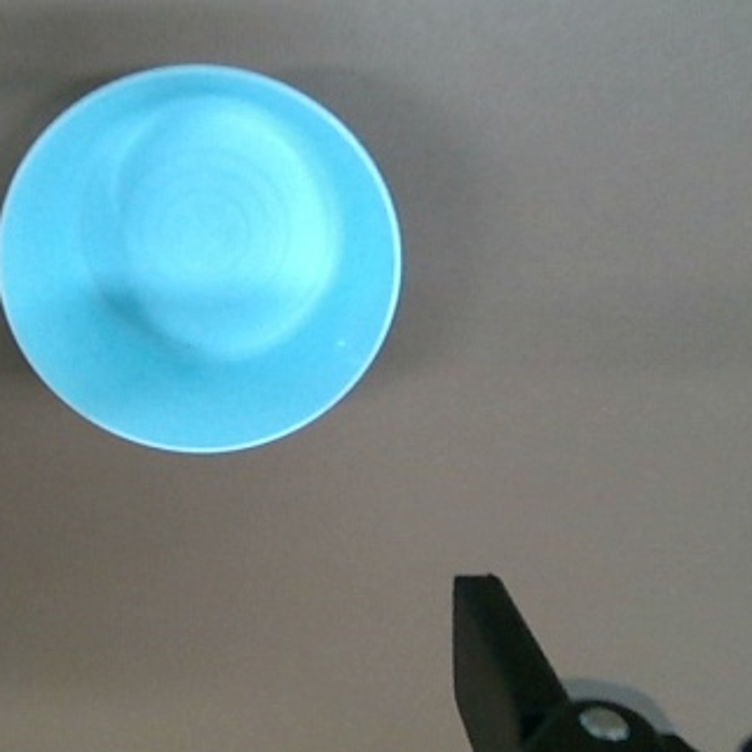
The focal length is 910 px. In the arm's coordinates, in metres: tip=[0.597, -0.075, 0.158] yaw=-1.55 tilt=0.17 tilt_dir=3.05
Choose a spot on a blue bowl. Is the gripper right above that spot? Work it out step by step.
Blue bowl: at (202, 249)
Where the gripper would land: (220, 307)
Gap right in the picture ≈ -0.006 m
Gap up in the picture ≈ 0.021 m
Picture right, in the arm's axes = (cos(yaw), sin(yaw)) = (cos(-1.55), sin(-1.55)) = (0.021, -1.000)
Picture up, in the arm's axes = (-sin(yaw), cos(yaw)) = (1.000, 0.021)
Move = gap right · picture right + gap up · picture up = -0.006 · (0.021, -1.000) + 0.021 · (1.000, 0.021) = (0.021, 0.006) m
New position = tip + move = (0.597, -0.075) + (0.021, 0.006) = (0.618, -0.069) m
Distance to move = √(0.021² + 0.006²) = 0.022 m
Lined up (within 0.02 m)? 0.022 ≥ 0.02, so no
